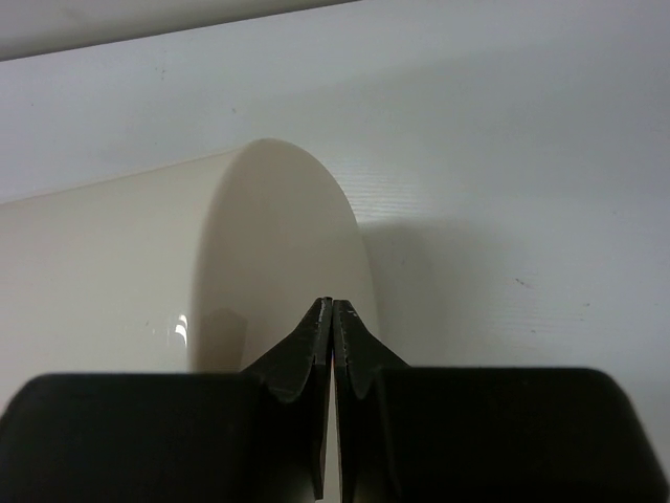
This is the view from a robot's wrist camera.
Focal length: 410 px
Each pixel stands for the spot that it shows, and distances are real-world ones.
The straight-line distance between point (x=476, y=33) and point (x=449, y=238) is 16.7 cm.
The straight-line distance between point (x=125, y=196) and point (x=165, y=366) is 6.3 cm.
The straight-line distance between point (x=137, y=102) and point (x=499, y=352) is 43.0 cm.
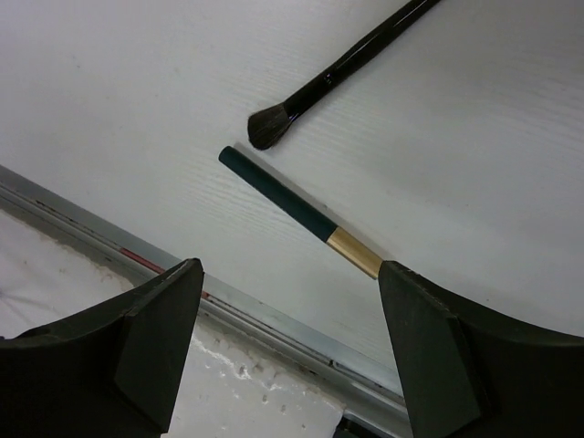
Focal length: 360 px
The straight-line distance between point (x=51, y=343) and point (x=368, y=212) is 18.9 cm.
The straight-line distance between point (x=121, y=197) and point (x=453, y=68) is 26.3 cm.
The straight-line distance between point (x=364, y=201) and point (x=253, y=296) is 11.6 cm.
